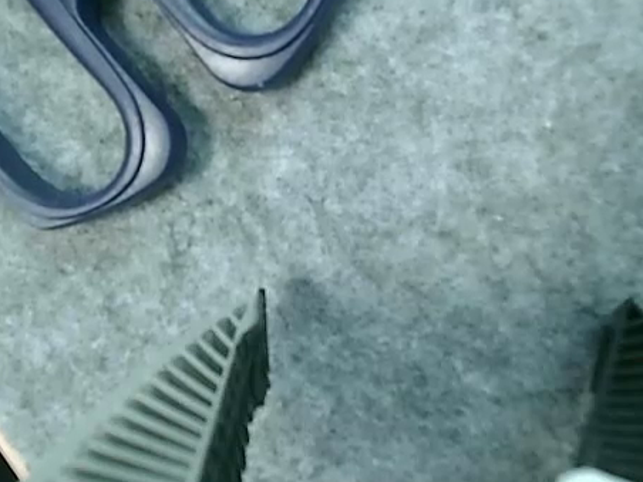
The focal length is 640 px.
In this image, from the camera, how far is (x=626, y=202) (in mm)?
110

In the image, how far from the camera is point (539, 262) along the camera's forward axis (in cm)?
11.4

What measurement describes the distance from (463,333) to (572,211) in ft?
0.096

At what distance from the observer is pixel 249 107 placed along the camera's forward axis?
0.378ft

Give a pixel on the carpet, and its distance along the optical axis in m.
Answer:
(524, 78), 0.108 m

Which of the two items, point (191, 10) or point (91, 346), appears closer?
point (191, 10)

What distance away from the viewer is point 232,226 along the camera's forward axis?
120mm

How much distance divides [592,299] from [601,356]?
1.1 cm

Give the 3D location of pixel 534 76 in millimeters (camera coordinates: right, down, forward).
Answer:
(36, -28, 108)

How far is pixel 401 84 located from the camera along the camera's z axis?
0.111 m

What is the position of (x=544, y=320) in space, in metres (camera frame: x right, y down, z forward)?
(0.040, 0.014, 0.116)

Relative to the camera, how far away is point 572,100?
10.8 centimetres

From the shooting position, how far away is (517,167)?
111 mm

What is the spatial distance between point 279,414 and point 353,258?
34 mm

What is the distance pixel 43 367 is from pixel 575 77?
115mm

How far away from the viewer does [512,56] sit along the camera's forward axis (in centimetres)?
10.7

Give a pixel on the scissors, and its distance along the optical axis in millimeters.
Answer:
[94,24], 110 millimeters
